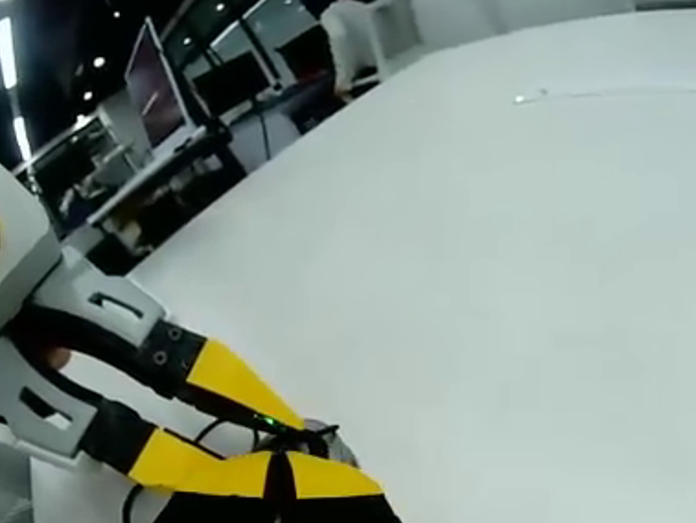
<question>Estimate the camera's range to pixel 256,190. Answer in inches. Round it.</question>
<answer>That's 21 inches.</answer>
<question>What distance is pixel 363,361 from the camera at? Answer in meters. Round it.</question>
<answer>Close to 0.19 meters.</answer>
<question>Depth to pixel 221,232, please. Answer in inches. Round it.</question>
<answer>I'd estimate 18 inches.</answer>
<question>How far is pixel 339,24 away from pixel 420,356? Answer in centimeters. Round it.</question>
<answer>I'd say 186 centimeters.</answer>
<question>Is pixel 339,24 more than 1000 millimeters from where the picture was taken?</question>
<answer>Yes</answer>
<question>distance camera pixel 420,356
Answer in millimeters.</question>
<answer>Roughly 175 millimeters.</answer>
